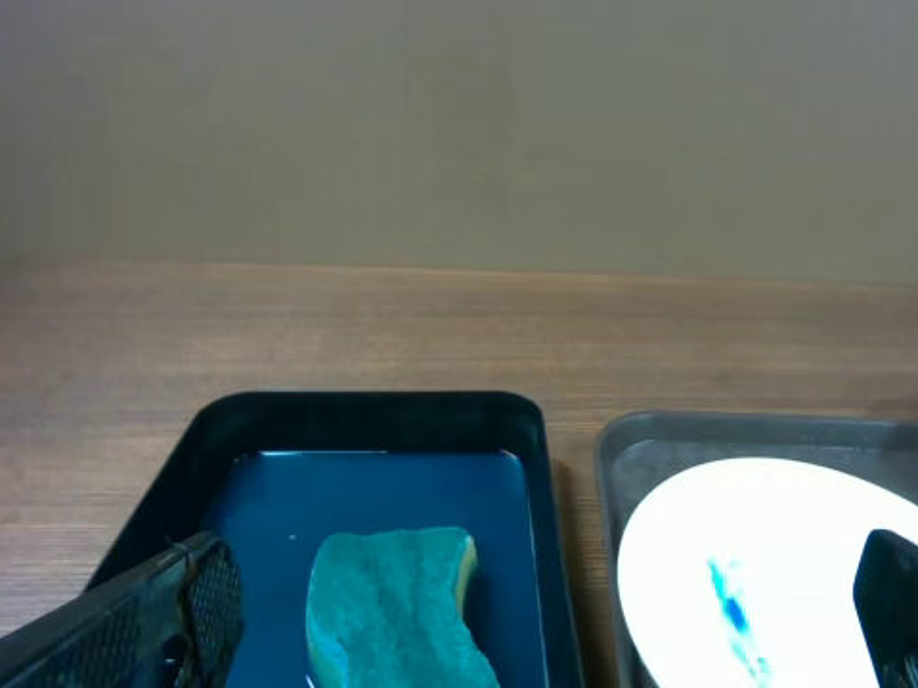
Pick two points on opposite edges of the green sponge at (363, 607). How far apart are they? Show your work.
Actual size ≈ 6.0 cm
Edges: (306, 607), (461, 607)
Size in pixels = 461 - 306 = 155 px
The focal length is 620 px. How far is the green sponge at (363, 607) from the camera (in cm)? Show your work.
Distance from the camera = focal length * actual size / size in pixels = 620 * 6.0 / 155 = 24.0 cm
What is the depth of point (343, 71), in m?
0.510
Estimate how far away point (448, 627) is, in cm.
23.7
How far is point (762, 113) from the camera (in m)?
0.555
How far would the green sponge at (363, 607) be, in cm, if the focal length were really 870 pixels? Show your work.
Distance from the camera = focal length * actual size / size in pixels = 870 * 6.0 / 155 = 33.7 cm
